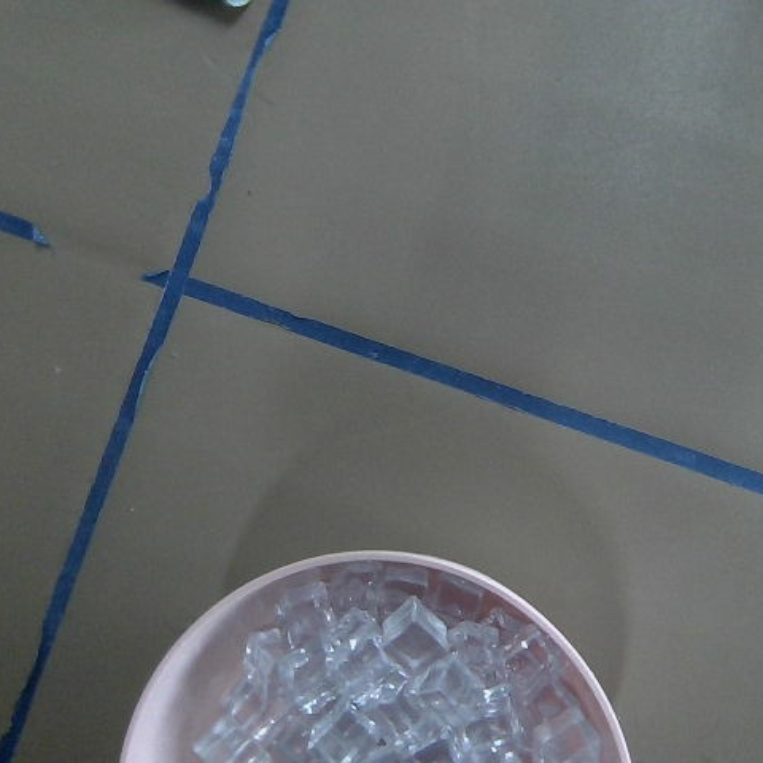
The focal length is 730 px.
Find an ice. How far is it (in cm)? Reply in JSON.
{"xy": [414, 631], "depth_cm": 31.1}
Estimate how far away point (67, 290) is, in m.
0.396
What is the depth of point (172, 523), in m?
0.388
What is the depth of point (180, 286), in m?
0.393
